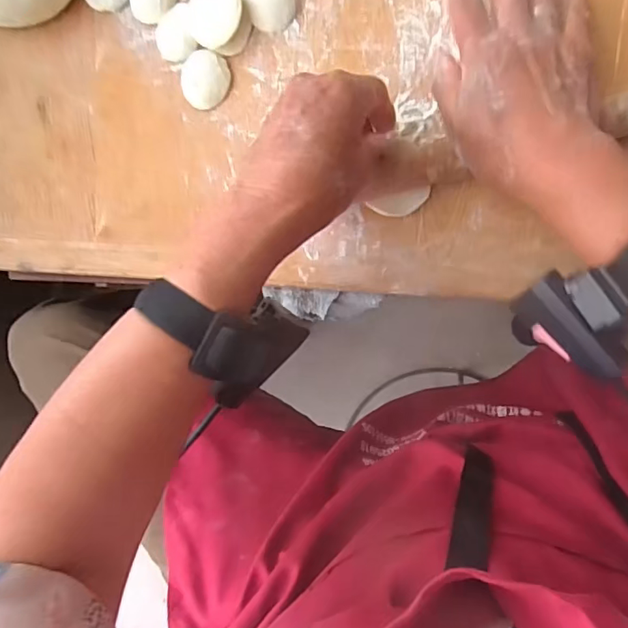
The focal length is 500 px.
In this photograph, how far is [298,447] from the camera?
44.2 cm

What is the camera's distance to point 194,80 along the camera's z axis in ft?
1.353

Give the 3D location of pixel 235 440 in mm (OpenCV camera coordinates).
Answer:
(-66, 109, 426)

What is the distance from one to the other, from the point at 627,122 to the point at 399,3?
0.181 meters

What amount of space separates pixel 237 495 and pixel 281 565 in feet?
0.224

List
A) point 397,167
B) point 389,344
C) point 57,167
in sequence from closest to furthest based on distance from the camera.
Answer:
point 397,167, point 57,167, point 389,344

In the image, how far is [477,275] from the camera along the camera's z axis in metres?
0.372

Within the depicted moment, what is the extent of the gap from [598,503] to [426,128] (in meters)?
0.302

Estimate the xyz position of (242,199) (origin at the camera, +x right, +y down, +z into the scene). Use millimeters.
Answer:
(-36, -58, 273)

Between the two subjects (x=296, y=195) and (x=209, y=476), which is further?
(x=209, y=476)

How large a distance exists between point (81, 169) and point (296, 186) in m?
0.246

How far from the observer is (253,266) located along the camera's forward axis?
269 millimetres

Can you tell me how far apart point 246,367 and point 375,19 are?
0.278 m

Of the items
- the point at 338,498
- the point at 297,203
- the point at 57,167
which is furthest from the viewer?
the point at 57,167

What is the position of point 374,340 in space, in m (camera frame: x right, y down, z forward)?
(0.112, 0.050, 0.908)

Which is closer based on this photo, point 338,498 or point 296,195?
point 296,195

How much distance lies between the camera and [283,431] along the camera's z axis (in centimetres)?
45.0

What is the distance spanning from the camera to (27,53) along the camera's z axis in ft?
1.459

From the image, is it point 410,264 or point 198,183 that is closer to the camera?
point 410,264

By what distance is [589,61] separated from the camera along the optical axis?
0.312 m

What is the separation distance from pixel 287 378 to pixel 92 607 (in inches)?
25.73

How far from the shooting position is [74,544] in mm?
227

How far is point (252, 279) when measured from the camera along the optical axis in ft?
0.898
